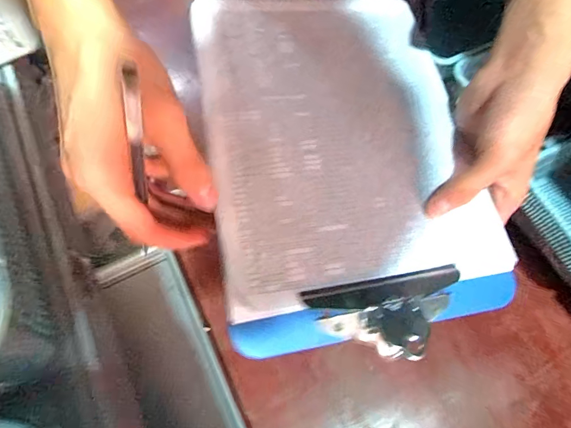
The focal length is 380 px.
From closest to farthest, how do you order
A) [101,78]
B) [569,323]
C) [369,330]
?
[101,78] < [369,330] < [569,323]

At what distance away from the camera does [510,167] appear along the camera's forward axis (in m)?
0.26

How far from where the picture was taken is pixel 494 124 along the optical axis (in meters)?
0.26

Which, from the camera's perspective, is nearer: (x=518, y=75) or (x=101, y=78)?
(x=101, y=78)

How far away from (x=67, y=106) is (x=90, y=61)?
28 mm

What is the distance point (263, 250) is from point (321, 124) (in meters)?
0.12

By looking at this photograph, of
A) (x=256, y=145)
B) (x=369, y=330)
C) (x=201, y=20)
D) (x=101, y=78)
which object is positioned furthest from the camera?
(x=201, y=20)

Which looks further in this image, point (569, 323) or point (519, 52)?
point (569, 323)

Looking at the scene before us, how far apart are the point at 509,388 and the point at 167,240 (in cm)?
91.6

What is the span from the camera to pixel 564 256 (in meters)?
0.74

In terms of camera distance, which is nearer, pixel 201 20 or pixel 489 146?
pixel 489 146

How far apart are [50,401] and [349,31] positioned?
0.39 metres

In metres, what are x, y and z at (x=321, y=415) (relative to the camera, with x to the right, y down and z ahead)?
(0.078, 0.426, 0.789)

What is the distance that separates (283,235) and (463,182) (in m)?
0.14

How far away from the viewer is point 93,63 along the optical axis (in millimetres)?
212

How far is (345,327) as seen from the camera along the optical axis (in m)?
0.24

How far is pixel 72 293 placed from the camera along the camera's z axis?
1.066 feet

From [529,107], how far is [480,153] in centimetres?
4.4

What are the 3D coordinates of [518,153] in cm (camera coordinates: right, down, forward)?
(16.4, -4.3, 25.1)

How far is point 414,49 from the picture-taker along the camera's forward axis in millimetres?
347

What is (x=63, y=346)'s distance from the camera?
0.30 m

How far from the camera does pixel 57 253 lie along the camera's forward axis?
1.105 ft

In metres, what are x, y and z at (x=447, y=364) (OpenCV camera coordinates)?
(0.384, 0.355, 0.858)
